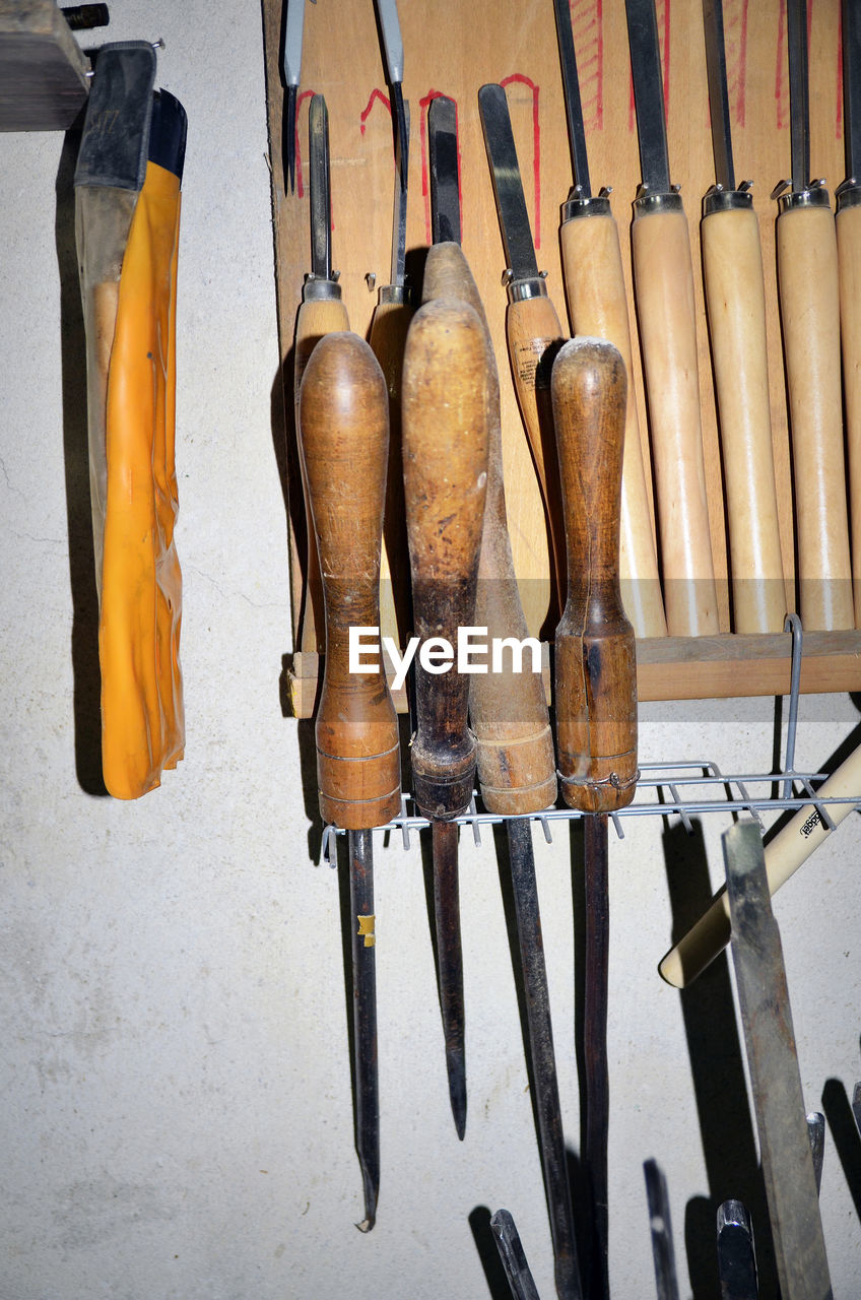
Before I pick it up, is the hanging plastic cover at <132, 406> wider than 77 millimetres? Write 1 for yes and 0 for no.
0
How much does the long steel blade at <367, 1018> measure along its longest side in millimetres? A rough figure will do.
Approximately 213 millimetres.
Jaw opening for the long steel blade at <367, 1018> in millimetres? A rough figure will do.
I'd put it at 11 millimetres.
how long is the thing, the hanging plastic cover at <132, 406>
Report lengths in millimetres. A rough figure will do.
I'd say 385 millimetres.
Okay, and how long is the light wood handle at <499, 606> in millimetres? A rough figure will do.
Estimated 279 millimetres.
